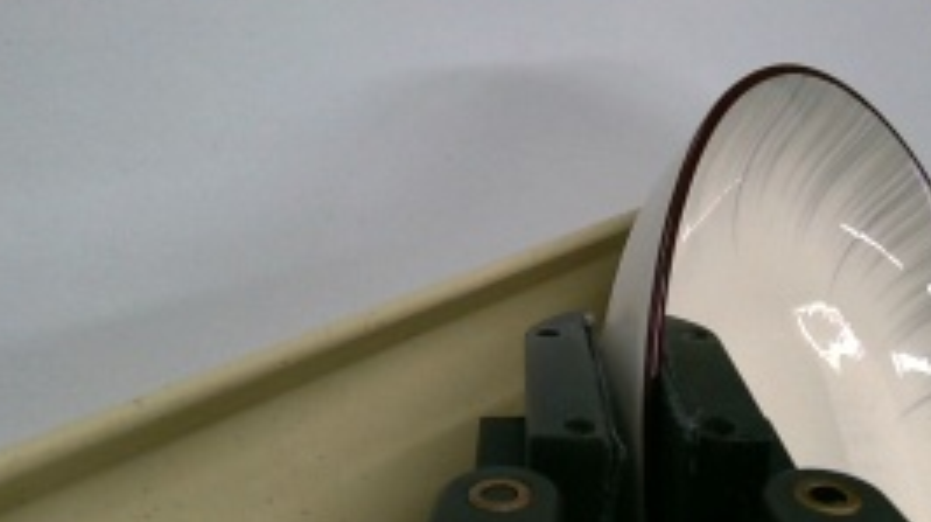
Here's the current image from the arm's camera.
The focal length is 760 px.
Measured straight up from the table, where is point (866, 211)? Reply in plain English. It's 2.6 cm up.
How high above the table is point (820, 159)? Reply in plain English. Its height is 2.8 cm.
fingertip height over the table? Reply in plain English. I'd estimate 3.2 cm.
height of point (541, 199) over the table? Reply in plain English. Its height is 0.0 cm.
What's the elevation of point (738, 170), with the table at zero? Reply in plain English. Its height is 2.1 cm.
